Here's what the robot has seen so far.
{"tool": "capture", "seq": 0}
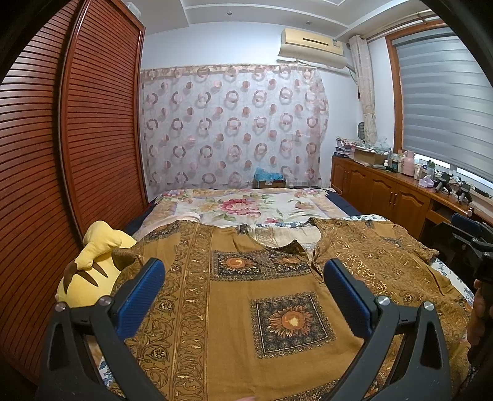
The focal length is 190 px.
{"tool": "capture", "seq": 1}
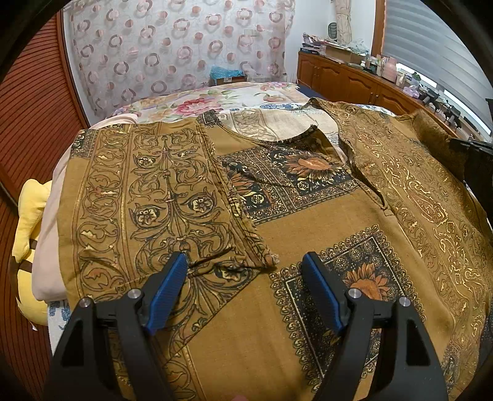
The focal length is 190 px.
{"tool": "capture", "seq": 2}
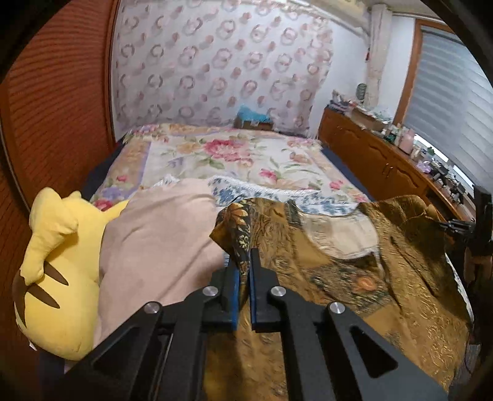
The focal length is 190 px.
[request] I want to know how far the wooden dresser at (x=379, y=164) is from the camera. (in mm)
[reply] around 1320 millimeters
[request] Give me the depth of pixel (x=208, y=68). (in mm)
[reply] around 1459 millimeters
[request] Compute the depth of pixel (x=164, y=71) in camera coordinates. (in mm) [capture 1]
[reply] around 1402 millimeters
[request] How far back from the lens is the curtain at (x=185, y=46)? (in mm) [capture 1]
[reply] around 1278 millimeters
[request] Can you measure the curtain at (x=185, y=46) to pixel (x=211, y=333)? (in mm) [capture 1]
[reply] around 2063 millimeters
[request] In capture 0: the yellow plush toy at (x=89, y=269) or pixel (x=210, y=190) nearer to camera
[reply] the yellow plush toy at (x=89, y=269)
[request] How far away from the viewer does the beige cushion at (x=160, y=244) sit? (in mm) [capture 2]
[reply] around 172 millimeters
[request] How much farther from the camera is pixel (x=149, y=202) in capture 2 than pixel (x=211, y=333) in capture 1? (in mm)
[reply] 113 millimeters
